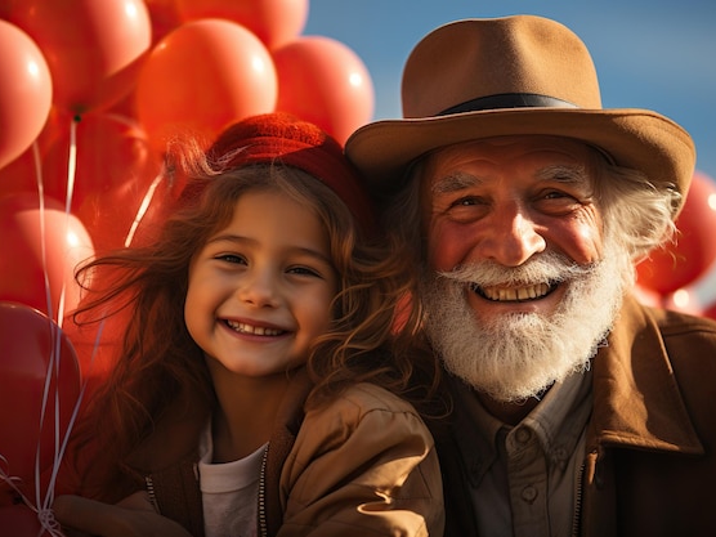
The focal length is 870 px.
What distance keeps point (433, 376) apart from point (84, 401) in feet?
4.18

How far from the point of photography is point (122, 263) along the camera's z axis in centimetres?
304

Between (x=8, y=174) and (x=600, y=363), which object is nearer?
(x=600, y=363)

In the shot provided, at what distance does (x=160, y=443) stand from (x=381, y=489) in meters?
0.88

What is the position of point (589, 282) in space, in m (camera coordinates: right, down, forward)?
(0.76, 0.05, 2.88)

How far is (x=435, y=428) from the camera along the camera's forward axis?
2.79m

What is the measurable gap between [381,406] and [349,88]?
7.07 feet

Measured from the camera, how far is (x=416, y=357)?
9.71 ft

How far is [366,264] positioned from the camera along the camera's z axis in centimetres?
278

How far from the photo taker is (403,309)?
2962 mm

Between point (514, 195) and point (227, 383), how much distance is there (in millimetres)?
1116

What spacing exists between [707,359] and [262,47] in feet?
7.87

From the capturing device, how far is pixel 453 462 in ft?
9.21

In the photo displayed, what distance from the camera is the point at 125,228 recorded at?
3470mm

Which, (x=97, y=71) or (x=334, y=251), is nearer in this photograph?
(x=334, y=251)

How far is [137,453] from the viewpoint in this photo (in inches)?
112

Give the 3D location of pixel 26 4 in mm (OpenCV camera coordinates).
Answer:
(-1328, -1057, 3488)

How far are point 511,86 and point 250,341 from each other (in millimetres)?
1160

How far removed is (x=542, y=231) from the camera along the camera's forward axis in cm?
278

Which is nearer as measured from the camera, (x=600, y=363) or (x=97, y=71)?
(x=600, y=363)

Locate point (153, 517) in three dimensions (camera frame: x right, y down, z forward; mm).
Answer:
(-584, 711, 2497)
